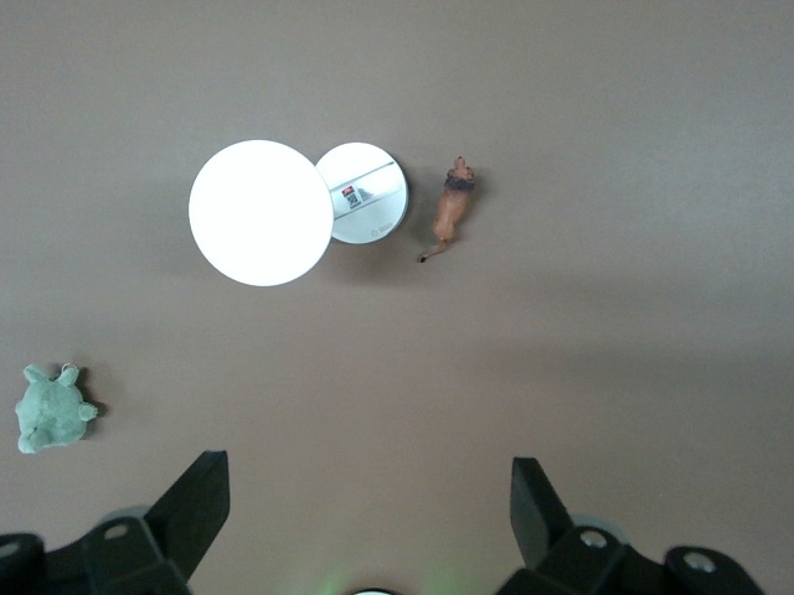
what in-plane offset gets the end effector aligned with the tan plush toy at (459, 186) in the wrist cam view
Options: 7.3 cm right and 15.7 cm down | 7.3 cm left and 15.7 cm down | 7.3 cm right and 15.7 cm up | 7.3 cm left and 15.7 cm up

7.3 cm right and 15.7 cm up

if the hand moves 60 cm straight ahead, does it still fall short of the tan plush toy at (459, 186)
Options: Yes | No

No

